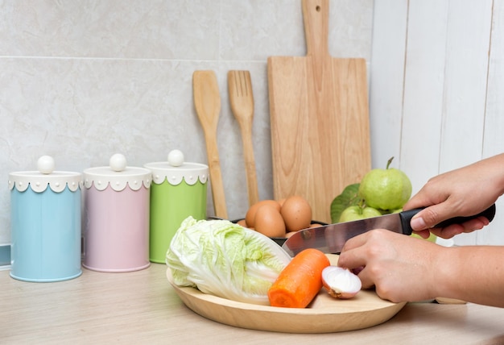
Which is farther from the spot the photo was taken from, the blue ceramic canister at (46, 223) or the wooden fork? wooden fork
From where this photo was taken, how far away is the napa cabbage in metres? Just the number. 1.37
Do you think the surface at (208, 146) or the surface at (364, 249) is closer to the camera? surface at (364, 249)
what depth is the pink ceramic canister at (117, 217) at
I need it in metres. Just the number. 1.54
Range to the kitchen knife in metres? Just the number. 1.50
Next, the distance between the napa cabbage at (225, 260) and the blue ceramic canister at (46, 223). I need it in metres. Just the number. 0.29
